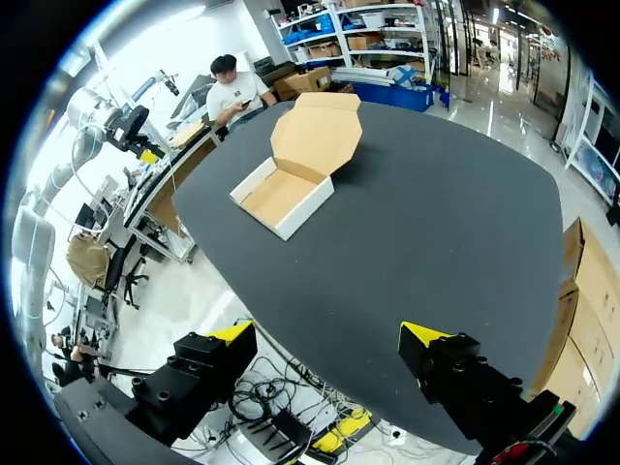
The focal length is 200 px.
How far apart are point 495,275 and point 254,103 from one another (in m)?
1.861

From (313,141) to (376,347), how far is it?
15.47 inches

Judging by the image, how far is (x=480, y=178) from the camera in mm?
326

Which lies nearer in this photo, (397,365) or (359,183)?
(397,365)

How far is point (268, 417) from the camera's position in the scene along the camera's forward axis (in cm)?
72.1

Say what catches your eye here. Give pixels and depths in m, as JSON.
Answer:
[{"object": "box", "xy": [282, 194], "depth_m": 0.438}]

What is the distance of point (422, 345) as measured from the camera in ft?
0.261

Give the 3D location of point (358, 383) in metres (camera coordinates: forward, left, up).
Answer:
(0.230, -0.046, -0.184)

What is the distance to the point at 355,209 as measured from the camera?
36.6 cm

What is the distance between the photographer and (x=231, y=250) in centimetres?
40.3

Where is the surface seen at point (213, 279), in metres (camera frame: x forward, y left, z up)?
(1.356, 0.833, -0.238)

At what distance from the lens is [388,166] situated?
0.400 metres

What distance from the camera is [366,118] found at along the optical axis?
1.723ft

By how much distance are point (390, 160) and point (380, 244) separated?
21.7 centimetres

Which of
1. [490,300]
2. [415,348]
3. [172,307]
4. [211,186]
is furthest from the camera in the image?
[172,307]

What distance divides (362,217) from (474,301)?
0.235 metres

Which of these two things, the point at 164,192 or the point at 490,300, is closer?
the point at 490,300

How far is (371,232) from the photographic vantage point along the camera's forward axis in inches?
13.17
